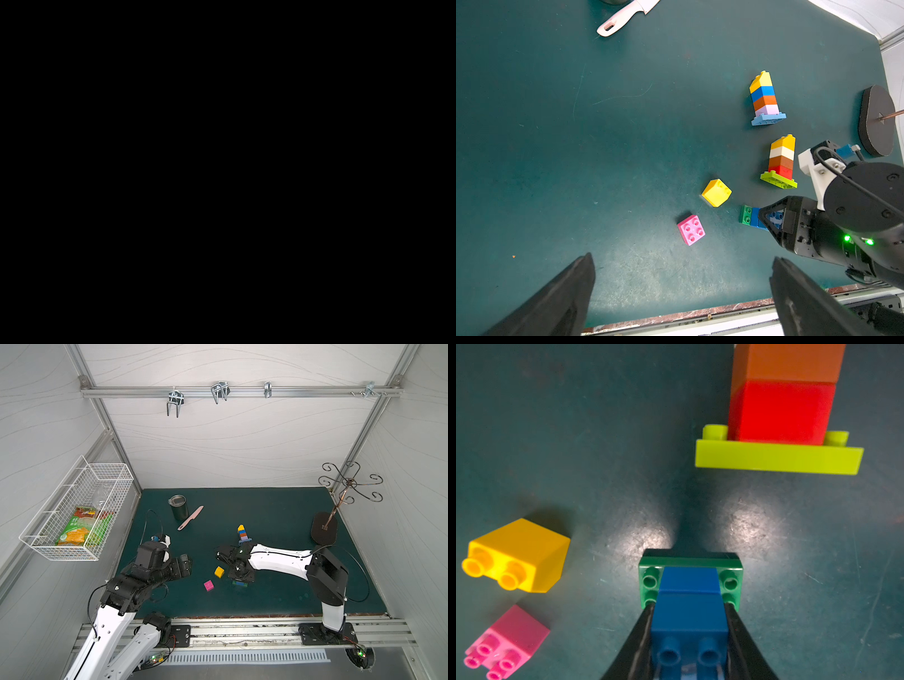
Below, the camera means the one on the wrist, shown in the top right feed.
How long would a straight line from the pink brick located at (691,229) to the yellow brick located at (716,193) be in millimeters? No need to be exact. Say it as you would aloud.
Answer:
sixty-eight millimetres
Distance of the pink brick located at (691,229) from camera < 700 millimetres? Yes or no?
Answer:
yes
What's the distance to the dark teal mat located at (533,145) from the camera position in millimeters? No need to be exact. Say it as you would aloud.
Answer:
two hundred fifty-eight millimetres
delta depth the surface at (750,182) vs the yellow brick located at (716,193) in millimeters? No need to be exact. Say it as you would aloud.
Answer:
fifty-three millimetres
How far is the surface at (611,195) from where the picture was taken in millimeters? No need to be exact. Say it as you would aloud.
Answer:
two hundred seventy-nine millimetres
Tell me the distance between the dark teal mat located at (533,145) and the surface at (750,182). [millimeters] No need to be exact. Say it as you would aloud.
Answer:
three hundred fifty-three millimetres
